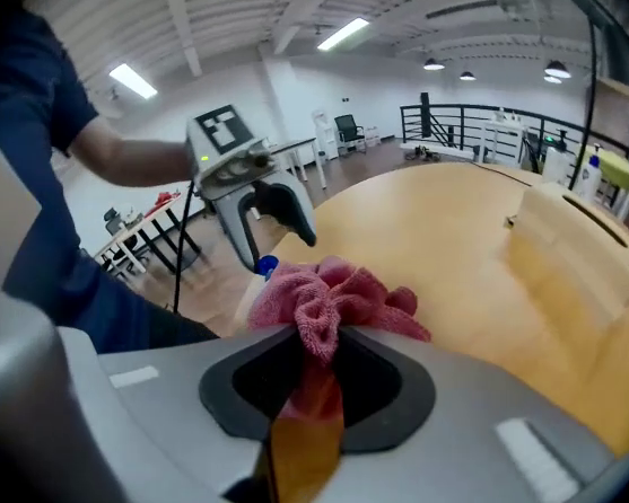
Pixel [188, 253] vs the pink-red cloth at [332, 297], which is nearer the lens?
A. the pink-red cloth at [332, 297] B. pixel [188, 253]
A

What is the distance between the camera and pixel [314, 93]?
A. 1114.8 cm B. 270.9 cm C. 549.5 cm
B

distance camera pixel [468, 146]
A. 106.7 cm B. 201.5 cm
B

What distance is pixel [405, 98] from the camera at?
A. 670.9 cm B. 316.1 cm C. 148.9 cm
B

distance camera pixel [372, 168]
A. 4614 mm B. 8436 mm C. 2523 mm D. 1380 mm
C

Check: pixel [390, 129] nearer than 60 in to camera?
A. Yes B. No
B

